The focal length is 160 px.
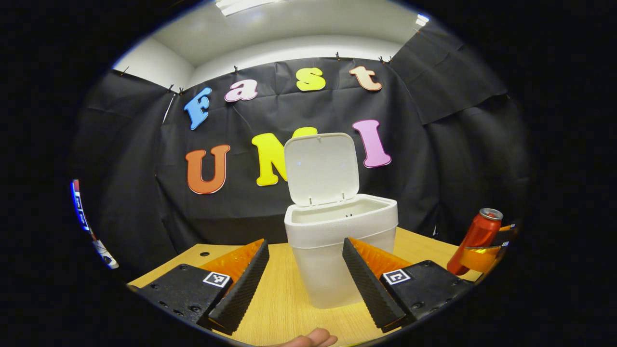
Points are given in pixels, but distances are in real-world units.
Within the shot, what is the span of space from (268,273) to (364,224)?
41.9cm

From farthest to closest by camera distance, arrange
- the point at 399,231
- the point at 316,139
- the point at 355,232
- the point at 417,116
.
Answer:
the point at 417,116 > the point at 399,231 > the point at 316,139 > the point at 355,232

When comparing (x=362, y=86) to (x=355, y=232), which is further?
(x=362, y=86)

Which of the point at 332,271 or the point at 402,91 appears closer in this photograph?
the point at 332,271

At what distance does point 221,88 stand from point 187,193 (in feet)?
2.552

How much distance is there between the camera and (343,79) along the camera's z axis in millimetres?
803

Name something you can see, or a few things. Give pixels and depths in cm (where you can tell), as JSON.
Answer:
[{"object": "red pop can", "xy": [477, 238]}, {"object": "wooden table", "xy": [284, 299]}, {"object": "white desktop bin", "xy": [337, 250], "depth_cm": 19.1}]

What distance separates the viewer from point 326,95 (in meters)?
0.790

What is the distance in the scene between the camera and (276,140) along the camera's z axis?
739mm

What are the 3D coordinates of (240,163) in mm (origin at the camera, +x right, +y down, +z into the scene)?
(-328, -87, 711)

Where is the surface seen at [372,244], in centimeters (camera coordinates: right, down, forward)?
(9.6, 10.8, 19.3)

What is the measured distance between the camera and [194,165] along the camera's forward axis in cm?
66.8

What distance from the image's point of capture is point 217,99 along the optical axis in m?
0.726

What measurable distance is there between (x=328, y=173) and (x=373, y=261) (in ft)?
0.971

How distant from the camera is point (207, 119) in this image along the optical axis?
2.313 feet

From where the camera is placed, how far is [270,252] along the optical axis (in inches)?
22.56

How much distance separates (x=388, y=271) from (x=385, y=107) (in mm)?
951

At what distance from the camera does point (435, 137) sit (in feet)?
2.208
